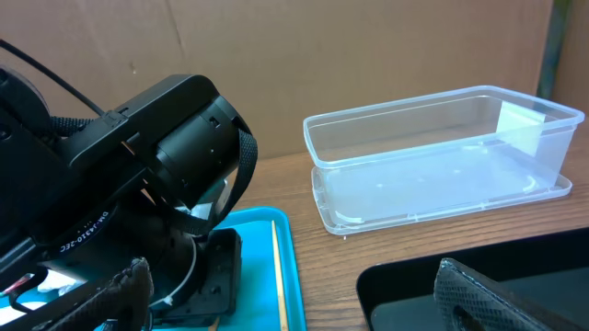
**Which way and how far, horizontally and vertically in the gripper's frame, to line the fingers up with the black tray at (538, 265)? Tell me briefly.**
Move the gripper 22.9 centimetres right and 12.9 centimetres down.

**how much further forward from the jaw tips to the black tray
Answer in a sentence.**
Moving straight along its axis, the tool tip reaches the level of the black tray after 14.1 centimetres.

